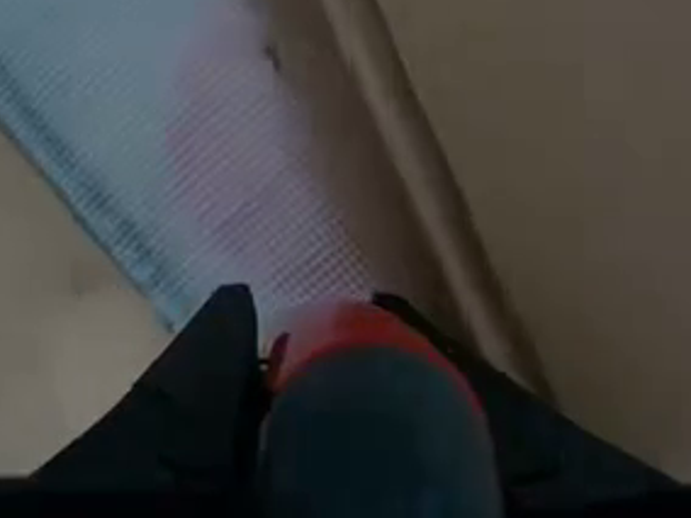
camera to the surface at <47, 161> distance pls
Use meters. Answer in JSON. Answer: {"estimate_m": 0.281}
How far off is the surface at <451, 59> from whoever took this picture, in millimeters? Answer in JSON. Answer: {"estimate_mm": 288}
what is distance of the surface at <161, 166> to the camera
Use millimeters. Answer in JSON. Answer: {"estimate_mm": 281}
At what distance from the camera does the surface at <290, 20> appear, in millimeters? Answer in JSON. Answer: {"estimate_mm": 279}
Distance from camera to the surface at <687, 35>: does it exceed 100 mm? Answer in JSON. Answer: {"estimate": true}
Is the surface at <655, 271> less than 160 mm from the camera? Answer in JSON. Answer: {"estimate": false}
